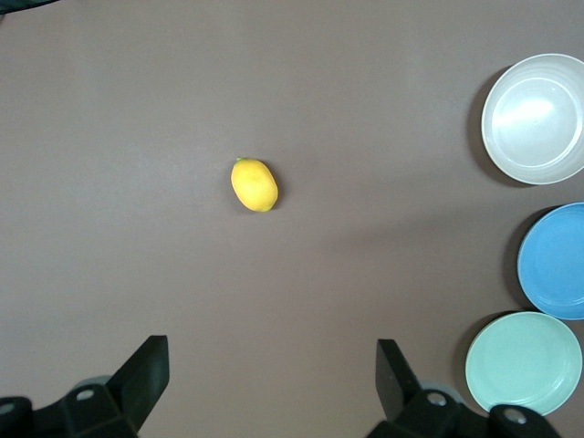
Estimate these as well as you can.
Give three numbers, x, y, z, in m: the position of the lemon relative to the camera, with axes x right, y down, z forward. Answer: [-0.063, -0.063, 0.524]
